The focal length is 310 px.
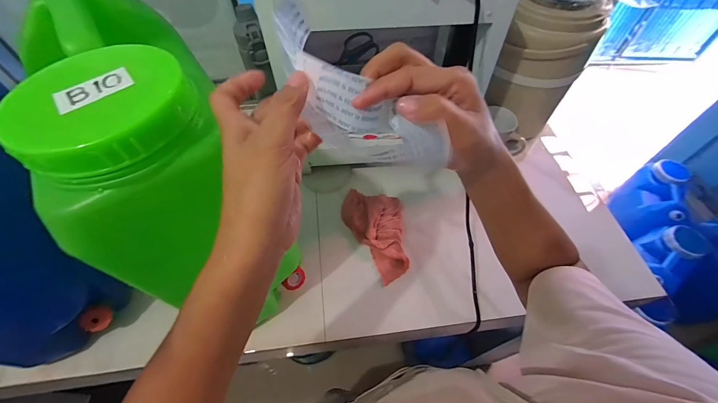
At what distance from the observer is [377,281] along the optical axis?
56.4 centimetres

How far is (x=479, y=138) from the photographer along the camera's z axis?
21.4 cm

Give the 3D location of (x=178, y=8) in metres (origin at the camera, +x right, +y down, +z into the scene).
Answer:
(-0.369, -0.395, 0.636)

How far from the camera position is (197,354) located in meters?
0.199

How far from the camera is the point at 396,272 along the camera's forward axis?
22.37 inches

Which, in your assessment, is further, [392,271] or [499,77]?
[499,77]

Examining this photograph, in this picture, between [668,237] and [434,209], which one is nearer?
[434,209]

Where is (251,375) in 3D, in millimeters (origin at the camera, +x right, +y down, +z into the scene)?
(-562, 908, 1625)

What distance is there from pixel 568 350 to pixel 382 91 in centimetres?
24.4

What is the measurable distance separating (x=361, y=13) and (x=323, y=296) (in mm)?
446

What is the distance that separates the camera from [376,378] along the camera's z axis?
1.212 meters

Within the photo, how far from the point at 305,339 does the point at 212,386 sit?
313mm

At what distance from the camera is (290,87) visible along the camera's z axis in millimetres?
199

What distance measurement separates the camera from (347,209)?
0.631 m

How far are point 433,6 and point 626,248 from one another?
577 millimetres

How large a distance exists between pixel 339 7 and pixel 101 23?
0.887 feet

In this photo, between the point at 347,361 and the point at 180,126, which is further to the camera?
the point at 347,361

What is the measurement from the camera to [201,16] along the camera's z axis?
25.57 inches

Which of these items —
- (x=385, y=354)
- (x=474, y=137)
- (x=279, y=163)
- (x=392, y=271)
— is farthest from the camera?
(x=385, y=354)

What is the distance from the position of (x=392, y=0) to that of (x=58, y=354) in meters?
0.703

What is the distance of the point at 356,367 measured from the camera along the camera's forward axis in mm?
1218

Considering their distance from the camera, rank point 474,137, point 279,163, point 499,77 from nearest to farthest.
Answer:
point 279,163, point 474,137, point 499,77

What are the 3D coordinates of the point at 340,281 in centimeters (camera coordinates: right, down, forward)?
(-3.3, 14.4, 56.1)
